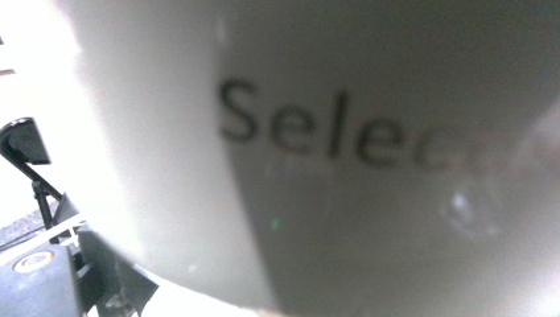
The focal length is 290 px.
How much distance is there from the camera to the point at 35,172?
818 mm

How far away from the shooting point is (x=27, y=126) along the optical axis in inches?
27.05

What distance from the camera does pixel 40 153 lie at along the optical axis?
75.6 centimetres
